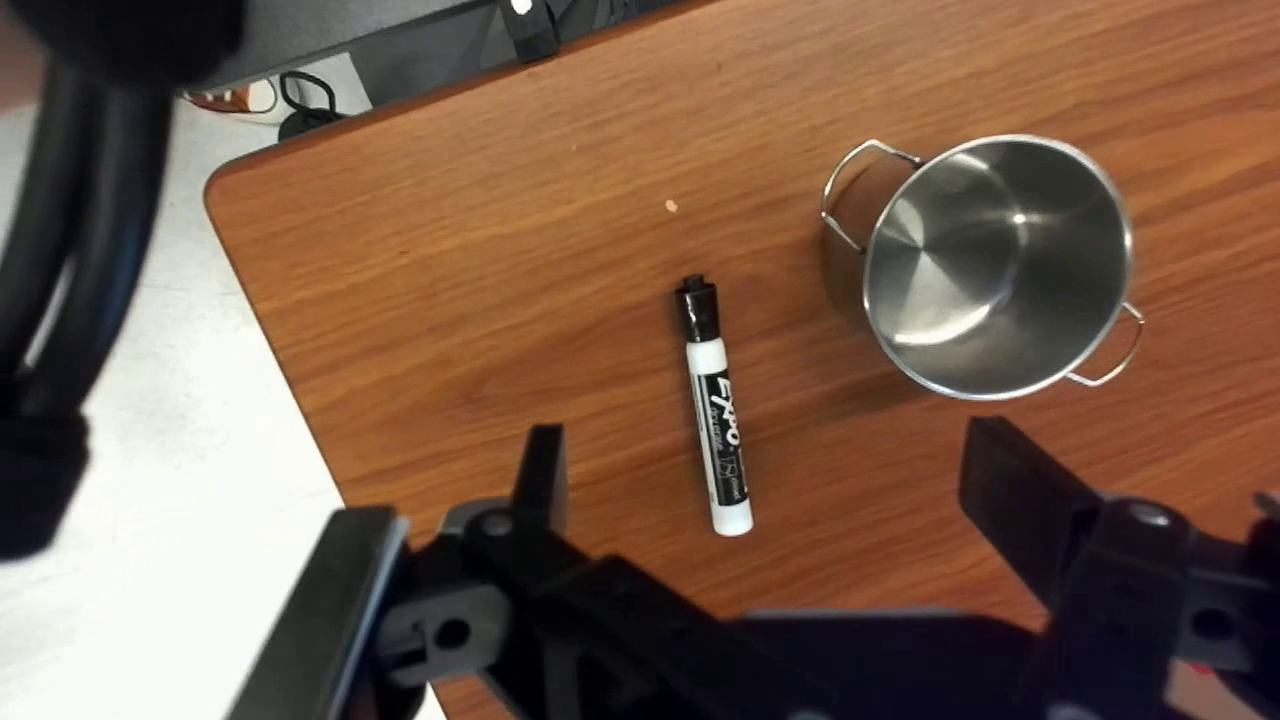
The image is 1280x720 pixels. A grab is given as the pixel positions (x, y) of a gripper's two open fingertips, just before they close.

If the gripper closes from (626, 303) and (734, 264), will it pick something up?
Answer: No

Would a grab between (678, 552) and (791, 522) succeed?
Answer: No

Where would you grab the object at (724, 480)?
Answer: [[669, 408], [752, 393]]

